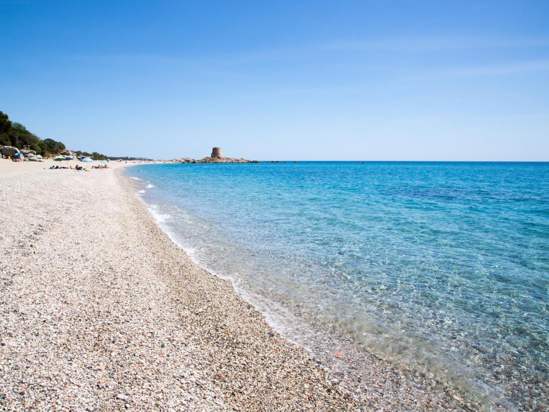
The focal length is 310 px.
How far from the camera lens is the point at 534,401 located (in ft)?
14.9

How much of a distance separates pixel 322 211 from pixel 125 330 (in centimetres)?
1549

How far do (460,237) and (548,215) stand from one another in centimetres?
979

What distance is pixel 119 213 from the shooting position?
15.4 meters

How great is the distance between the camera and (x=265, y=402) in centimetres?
387

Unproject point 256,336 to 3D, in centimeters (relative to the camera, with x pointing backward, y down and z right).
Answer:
(-554, 237, -33)

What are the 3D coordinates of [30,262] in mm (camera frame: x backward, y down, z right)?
(-7068, 1350, -5822)

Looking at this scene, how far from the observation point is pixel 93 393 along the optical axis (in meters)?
3.46

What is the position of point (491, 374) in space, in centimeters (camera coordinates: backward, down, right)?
(-509, 273, 352)

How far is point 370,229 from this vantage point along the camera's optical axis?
1449 cm

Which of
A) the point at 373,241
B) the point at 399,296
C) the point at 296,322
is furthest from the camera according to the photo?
the point at 373,241

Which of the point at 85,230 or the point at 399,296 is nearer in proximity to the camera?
the point at 399,296

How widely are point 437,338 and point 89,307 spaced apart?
6.59m

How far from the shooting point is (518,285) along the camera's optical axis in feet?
27.8

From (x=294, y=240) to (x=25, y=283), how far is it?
8740mm

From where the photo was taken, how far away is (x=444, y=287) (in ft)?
27.1

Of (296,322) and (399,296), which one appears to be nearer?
(296,322)

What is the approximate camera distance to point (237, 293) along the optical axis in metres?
7.48

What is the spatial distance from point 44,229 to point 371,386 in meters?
10.8

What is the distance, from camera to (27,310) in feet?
16.4

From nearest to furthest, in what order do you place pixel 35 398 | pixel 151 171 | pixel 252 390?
1. pixel 35 398
2. pixel 252 390
3. pixel 151 171

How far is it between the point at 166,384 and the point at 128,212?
14.0 meters

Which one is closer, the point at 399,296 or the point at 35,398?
the point at 35,398
